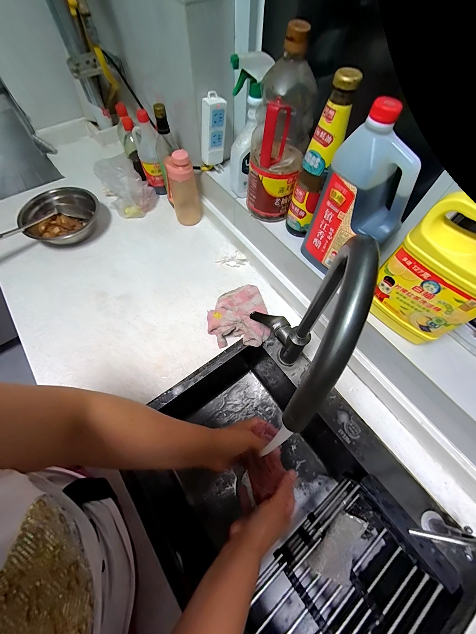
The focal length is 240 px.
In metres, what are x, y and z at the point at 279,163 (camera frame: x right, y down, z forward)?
(0.082, -0.304, 0.477)

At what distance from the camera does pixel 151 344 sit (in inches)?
22.24

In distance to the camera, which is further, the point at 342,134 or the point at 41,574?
the point at 342,134

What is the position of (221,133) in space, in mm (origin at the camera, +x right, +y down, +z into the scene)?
(-42, -480, 627)

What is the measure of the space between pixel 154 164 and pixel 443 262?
0.814 m

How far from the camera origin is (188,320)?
1.973ft

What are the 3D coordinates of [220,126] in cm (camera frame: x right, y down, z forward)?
(-4.6, -48.7, 61.4)

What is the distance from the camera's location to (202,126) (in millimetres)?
610

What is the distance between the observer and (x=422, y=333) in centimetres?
40.7

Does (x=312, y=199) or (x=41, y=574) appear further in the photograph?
(x=312, y=199)

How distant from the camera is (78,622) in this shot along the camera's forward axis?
0.182m

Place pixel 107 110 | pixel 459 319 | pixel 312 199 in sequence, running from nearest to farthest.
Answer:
pixel 459 319 → pixel 312 199 → pixel 107 110

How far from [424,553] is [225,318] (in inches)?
22.03

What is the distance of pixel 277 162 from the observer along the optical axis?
18.97 inches

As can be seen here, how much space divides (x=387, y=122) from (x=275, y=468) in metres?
0.534

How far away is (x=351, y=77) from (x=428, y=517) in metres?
0.744

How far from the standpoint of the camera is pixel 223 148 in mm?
659

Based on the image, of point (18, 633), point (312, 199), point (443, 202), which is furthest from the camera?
point (312, 199)

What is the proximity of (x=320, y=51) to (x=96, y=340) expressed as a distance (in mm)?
800

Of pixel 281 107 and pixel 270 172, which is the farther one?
pixel 270 172

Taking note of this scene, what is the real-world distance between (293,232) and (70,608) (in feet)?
2.094

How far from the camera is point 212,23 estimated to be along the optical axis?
19.77 inches

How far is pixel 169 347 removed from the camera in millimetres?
565
